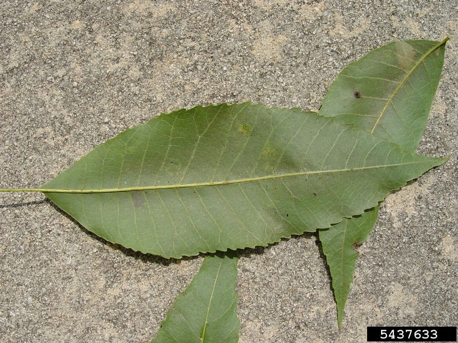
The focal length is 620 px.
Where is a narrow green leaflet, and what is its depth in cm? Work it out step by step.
Position in the image: (229, 179)
Endpoints: (48, 196), (443, 160)
Apparent size = √((443 - 48)² + (196 - 160)²) = 397 px
True size ≈ 13.5 cm
Distance from the camera = focal length × true size / apparent size = 620 × 13.5 / 397 = 21.1 cm
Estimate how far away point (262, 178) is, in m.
0.209
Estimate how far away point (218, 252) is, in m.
0.218
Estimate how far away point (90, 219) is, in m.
0.214
